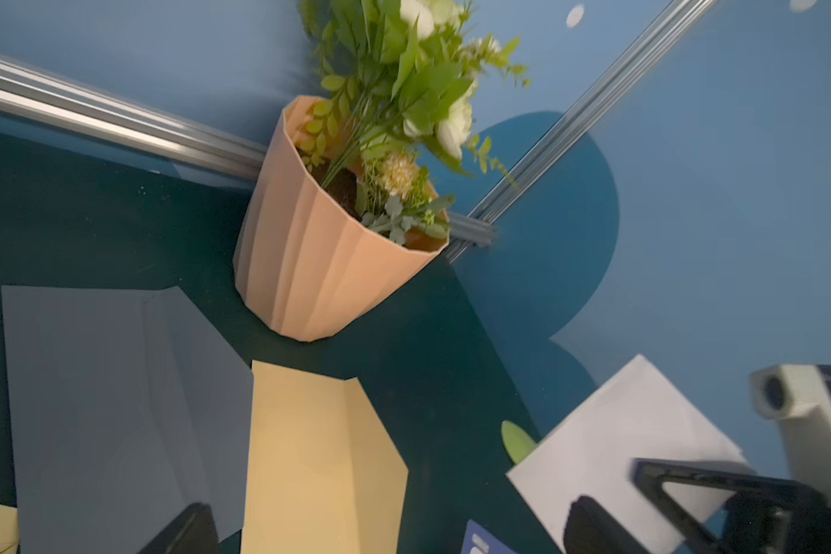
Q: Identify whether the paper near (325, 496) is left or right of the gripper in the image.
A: left
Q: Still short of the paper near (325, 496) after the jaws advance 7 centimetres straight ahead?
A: yes
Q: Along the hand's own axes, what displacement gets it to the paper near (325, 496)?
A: 5.8 centimetres left / 23.4 centimetres down / 17.0 centimetres forward
